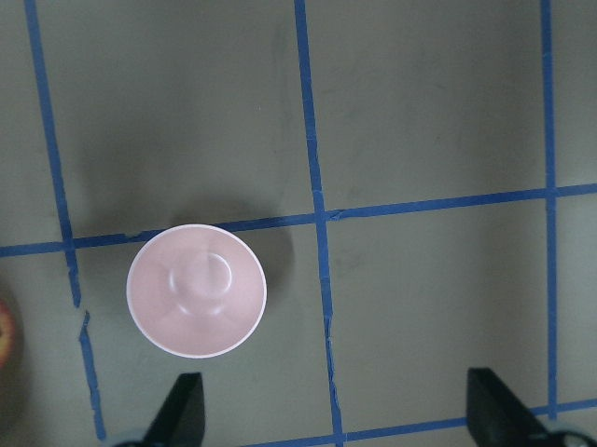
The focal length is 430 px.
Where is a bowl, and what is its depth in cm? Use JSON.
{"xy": [196, 281], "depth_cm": 42.3}
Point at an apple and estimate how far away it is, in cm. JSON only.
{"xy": [6, 320], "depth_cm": 42.4}
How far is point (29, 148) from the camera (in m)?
0.407
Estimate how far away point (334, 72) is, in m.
0.415
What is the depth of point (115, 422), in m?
0.442
